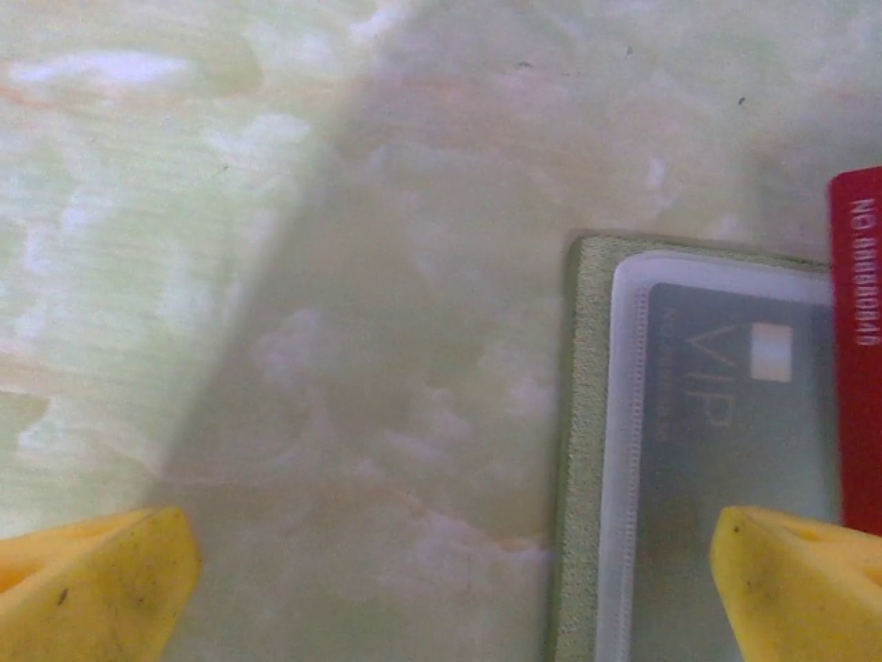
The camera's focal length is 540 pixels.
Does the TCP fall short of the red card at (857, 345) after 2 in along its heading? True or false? False.
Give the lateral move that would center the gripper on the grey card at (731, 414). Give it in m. I'd say 0.059 m to the right.
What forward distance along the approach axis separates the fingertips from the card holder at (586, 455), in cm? 1.3 cm in the pointing direction.
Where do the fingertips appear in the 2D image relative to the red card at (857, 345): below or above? The fingertips appear below the red card at (857, 345) in the 2D image.
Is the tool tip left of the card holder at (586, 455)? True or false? True.
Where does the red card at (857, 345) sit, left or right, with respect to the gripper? The red card at (857, 345)? right.
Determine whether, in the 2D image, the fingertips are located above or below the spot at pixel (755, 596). In the 2D image, the fingertips are above the spot at pixel (755, 596).
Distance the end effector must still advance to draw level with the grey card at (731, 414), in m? About 0.022 m.
